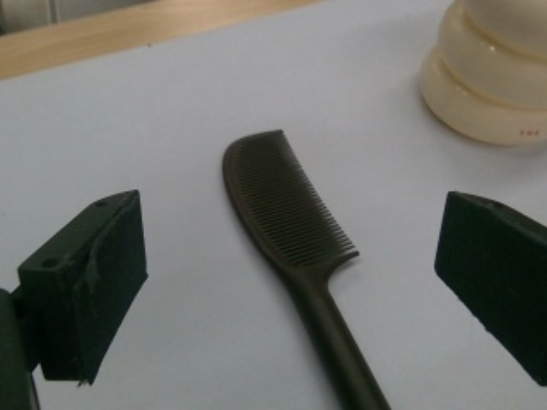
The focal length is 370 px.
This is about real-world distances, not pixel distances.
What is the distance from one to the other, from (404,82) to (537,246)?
24.0 centimetres

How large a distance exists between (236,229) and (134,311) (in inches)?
2.82

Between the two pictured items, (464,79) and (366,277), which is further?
(464,79)

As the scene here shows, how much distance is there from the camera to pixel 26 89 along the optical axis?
276 millimetres

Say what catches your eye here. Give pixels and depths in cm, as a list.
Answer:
- matt black plastic comb (293,231): 21.1 cm

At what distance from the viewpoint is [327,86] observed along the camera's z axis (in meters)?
0.286

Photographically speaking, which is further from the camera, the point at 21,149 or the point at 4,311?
the point at 21,149

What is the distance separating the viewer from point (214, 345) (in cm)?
18.3

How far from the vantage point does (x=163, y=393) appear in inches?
6.73

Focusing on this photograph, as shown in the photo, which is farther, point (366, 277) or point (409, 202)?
point (409, 202)

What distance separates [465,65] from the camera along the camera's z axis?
227mm

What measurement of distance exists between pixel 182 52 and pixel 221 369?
9.78 inches

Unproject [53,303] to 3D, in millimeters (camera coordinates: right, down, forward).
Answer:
(-39, 18, 64)

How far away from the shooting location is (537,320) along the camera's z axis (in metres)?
0.077

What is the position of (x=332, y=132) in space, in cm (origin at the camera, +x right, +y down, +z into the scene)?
(4.1, -5.1, 26.1)

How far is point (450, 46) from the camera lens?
0.761 ft

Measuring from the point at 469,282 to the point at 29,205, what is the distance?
0.238 m

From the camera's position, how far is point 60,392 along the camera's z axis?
0.552ft
